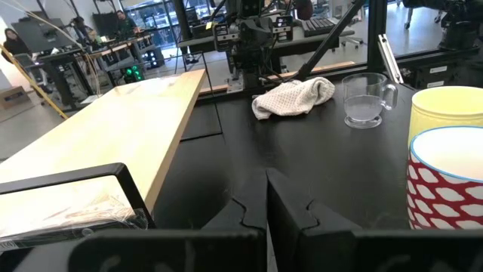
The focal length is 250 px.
(1) Suppose the picture were reflected as in a mirror. Where would the patterned mug at (x=445, y=165) sit relative to the gripper, right or left?
Solution: left
(2) Relative to the patterned mug at (x=445, y=165), is a leftward gripper move in the camera view a move toward or away from it?
Solution: away from
(3) From which side should air be blown at the yellow mug at (x=456, y=113) to move it toward the photo's middle, right or left?
Solution: right
(4) With a dark bar growing down from the image's top, would the yellow mug at (x=456, y=113) stay uncovered longer than the patterned mug at (x=445, y=165)?
Solution: no
